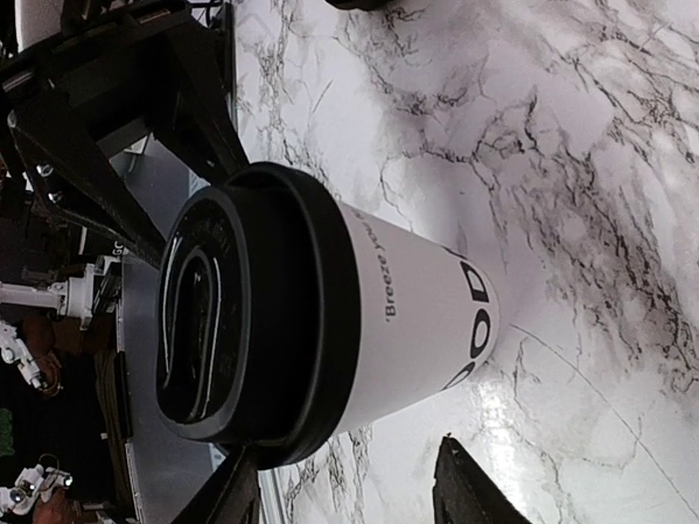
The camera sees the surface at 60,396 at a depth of 77.8 centimeters.
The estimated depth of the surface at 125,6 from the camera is 12.5 centimeters.
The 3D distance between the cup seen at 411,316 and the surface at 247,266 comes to 4.8 centimeters.
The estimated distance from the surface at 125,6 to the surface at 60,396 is 100.2 centimeters.
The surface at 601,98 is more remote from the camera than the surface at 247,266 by 5.5 centimeters.
